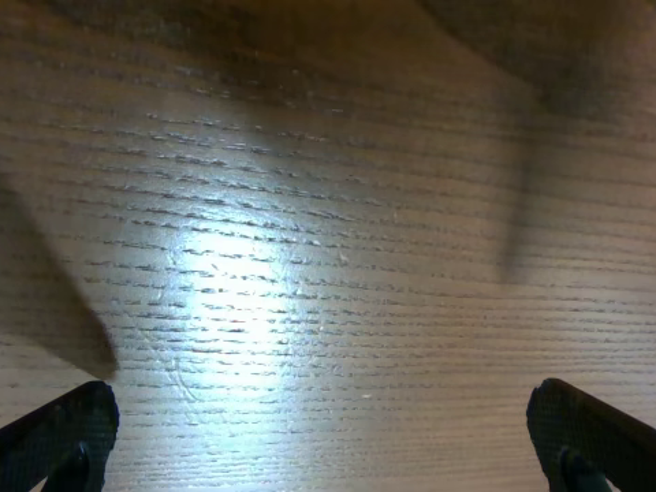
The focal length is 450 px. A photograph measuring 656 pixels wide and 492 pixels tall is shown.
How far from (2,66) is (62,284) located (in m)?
0.040

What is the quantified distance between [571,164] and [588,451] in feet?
0.189

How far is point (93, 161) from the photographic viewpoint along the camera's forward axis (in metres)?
0.075

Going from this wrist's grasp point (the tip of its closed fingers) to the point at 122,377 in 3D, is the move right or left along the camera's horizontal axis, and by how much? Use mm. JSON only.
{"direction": "left", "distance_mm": 46}

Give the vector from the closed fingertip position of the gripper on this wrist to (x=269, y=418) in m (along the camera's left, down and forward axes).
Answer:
(0.014, 0.013, 0.025)

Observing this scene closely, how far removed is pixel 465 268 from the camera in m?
0.106

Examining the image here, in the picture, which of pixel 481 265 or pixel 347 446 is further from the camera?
pixel 347 446

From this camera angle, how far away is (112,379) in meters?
0.101

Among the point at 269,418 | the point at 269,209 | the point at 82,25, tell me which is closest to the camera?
the point at 82,25

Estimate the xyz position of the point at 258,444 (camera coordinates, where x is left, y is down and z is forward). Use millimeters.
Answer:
(20, 56, 125)

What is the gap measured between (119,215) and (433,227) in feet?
0.209

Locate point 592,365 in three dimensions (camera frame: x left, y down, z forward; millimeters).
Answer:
(-83, 38, 140)

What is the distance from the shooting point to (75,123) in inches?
2.80

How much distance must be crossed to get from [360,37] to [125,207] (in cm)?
5.1

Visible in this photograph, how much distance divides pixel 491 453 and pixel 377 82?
0.446 ft

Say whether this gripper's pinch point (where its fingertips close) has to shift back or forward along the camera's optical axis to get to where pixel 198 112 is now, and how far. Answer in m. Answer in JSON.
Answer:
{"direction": "back", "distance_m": 0.021}

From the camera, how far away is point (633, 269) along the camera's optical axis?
4.71 inches

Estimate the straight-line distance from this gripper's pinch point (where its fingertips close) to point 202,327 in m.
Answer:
0.031

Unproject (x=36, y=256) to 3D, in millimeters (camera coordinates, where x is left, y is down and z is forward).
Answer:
(54, 2, 81)

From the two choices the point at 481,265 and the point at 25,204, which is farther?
the point at 481,265

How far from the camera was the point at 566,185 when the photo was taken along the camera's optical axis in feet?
0.326

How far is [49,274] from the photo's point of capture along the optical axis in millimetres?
84

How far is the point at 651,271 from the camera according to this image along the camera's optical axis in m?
0.122

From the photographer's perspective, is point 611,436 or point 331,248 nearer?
point 611,436

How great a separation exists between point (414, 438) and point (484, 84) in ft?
0.351

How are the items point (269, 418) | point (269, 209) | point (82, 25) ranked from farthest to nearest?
point (269, 418) → point (269, 209) → point (82, 25)

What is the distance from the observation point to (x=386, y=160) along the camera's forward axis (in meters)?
0.087
